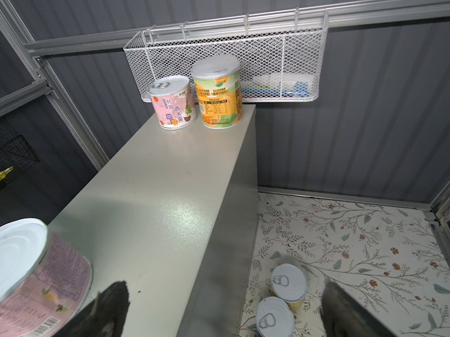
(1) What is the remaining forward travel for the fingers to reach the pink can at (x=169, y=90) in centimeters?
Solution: 30.1 centimetres.
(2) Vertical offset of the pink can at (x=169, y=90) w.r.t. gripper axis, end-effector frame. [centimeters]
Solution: Up 5.6 centimetres.
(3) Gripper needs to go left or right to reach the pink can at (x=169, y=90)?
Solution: Left.
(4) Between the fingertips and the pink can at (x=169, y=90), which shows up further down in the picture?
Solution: The fingertips.
